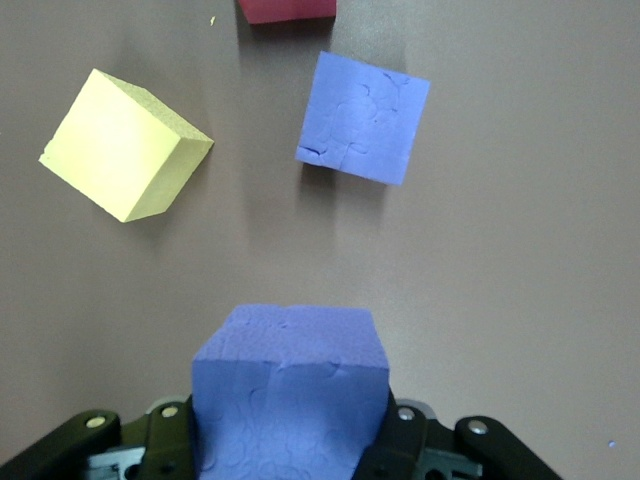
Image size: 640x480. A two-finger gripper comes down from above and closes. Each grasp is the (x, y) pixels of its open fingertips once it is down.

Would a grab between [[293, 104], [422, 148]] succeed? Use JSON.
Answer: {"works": true}

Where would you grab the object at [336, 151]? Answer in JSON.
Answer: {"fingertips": [[292, 109], [422, 143]]}

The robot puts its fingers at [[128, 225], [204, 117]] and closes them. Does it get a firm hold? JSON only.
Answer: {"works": true}

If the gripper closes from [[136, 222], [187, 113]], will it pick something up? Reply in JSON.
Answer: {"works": true}

